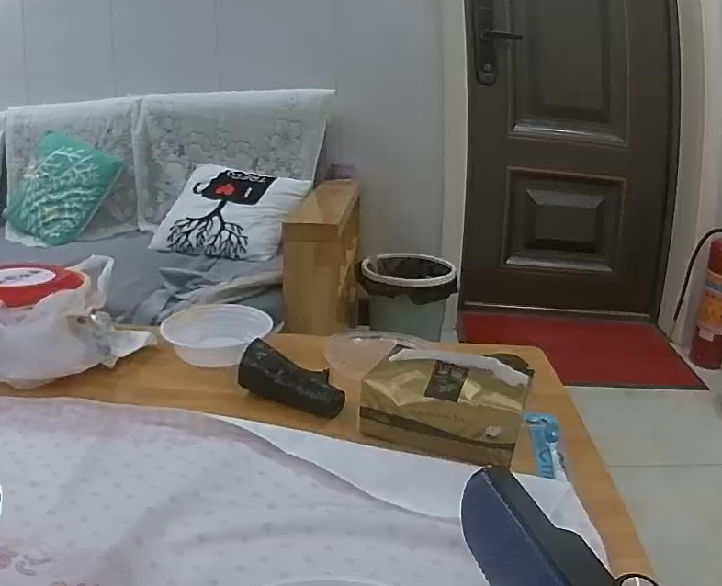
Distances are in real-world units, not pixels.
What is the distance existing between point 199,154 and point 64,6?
83.2 centimetres

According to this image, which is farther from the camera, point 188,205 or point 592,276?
point 592,276

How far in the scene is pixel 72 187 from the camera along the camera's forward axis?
1.653 m

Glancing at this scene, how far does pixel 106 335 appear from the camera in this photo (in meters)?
0.647

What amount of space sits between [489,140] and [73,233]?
1.497 m

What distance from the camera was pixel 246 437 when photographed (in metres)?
0.516

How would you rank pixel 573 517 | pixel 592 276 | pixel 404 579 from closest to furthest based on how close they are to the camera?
pixel 404 579
pixel 573 517
pixel 592 276

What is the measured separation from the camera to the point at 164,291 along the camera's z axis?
1.224 meters

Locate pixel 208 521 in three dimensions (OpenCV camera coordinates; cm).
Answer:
(-11.3, 18.0, 40.8)

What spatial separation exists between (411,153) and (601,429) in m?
1.036

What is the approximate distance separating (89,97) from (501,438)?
75.22 inches

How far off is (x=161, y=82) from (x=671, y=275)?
205.5cm

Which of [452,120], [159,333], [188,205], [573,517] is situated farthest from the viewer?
[452,120]

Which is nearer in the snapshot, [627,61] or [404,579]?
[404,579]

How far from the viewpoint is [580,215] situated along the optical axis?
2086 mm

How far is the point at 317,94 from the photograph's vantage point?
5.506 feet

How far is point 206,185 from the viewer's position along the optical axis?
1659 mm

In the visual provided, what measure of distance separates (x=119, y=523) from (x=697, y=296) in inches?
81.35

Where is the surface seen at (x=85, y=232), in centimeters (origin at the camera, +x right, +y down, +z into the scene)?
(-90.1, -20.6, 170.9)

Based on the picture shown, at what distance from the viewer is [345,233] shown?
4.350ft

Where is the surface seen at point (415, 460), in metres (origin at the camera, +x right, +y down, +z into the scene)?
(0.052, 0.146, 0.484)

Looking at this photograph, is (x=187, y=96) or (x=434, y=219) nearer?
(x=187, y=96)

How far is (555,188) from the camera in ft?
6.765
